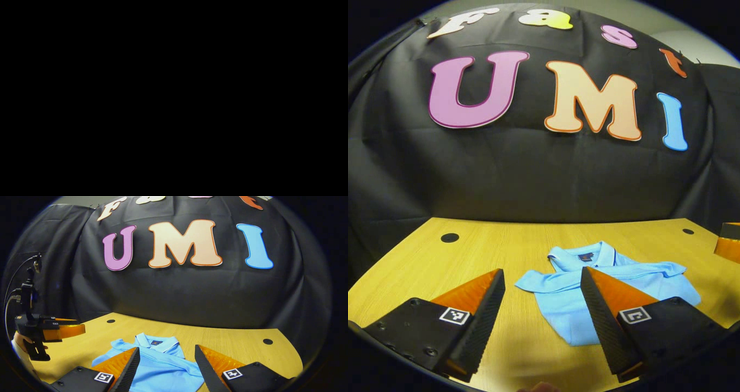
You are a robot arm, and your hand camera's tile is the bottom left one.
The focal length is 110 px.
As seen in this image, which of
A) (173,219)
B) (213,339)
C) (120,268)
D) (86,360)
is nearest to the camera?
(86,360)

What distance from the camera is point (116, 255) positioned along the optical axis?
0.568 metres

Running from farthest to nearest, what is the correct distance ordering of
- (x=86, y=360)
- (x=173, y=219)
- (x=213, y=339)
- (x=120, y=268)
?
(x=120, y=268) → (x=173, y=219) → (x=213, y=339) → (x=86, y=360)

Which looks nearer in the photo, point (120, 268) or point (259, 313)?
point (259, 313)

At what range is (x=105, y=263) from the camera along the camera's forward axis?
1.945 feet

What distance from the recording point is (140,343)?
1.204 ft

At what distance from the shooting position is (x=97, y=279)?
2.086 ft

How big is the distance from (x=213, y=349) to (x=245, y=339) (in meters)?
0.171

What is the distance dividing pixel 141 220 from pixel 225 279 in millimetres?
607

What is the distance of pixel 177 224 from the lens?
48.2cm

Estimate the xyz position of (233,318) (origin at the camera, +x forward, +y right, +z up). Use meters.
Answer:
(0.493, 0.298, -0.131)

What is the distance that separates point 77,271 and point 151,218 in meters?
0.756

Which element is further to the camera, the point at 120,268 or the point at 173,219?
the point at 120,268

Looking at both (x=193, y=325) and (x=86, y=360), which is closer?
(x=86, y=360)

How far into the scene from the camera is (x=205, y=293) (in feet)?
1.665

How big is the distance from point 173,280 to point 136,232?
1.296 feet

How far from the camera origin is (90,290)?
0.666 metres

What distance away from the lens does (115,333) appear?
1.426 feet

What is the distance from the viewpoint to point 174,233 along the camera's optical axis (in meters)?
0.493

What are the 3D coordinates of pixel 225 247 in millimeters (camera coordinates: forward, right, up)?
(444, 247, 247)

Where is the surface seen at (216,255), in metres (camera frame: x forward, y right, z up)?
(0.463, 0.200, 0.202)

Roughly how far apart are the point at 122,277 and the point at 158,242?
0.303 metres

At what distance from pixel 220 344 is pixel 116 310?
2.142 feet
